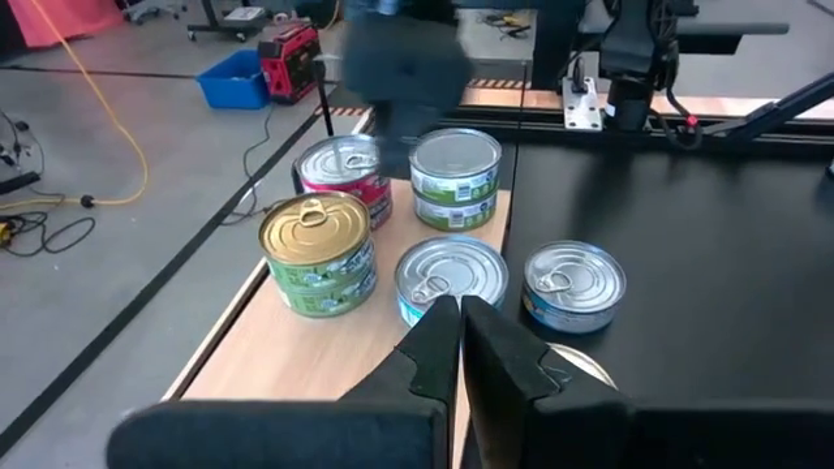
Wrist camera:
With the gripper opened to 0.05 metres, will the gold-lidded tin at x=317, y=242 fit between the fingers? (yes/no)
no

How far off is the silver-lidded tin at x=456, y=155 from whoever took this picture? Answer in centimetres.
About 39.1 centimetres from the camera.

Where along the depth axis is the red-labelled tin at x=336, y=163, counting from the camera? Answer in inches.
Estimated at 15.7 inches.

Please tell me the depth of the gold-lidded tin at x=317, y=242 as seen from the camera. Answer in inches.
Depth: 12.6 inches.

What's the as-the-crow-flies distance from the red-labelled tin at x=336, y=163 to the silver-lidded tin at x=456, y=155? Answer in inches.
Roughly 4.5 inches in a straight line.

